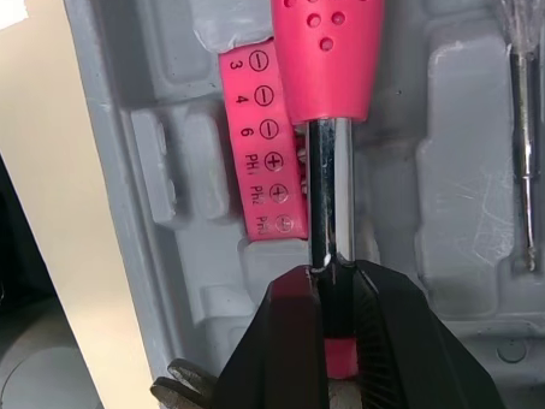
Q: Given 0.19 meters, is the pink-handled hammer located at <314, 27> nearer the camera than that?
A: Yes.
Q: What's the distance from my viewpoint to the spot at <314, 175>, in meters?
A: 0.097 meters.
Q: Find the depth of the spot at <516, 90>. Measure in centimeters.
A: 9.8 centimeters.
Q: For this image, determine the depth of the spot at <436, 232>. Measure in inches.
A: 4.3 inches.
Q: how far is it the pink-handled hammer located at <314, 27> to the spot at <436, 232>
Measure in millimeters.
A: 53 millimeters.
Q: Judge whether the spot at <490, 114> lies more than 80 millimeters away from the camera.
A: Yes.
